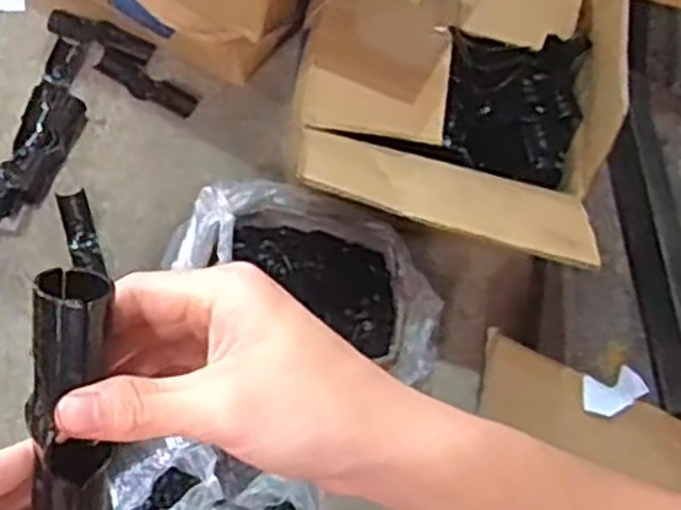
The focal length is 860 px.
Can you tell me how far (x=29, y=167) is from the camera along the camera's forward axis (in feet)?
2.946

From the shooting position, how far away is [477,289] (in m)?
0.939

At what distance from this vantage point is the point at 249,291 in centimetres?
33.1

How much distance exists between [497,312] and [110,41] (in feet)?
1.768

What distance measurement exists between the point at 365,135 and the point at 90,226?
308mm

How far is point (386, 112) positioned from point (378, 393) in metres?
0.565

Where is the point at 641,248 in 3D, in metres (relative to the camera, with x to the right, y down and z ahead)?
(0.313, -0.006, 0.968)

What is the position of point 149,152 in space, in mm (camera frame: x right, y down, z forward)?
(-215, -115, 945)

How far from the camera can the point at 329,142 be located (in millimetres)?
796

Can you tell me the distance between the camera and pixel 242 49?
3.063 ft

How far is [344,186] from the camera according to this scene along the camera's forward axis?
0.726 metres

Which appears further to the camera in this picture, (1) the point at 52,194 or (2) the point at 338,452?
(1) the point at 52,194

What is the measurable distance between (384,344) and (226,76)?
14.55 inches

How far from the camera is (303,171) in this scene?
73.3 cm

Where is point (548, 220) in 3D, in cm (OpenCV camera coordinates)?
(17.7, -2.9, 78.4)

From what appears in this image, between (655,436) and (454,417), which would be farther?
(655,436)

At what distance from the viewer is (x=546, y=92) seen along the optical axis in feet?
2.977

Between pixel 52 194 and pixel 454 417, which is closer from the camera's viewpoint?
pixel 454 417

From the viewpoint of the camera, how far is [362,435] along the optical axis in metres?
0.312

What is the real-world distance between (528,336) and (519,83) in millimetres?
257

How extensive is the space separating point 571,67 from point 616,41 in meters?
0.127
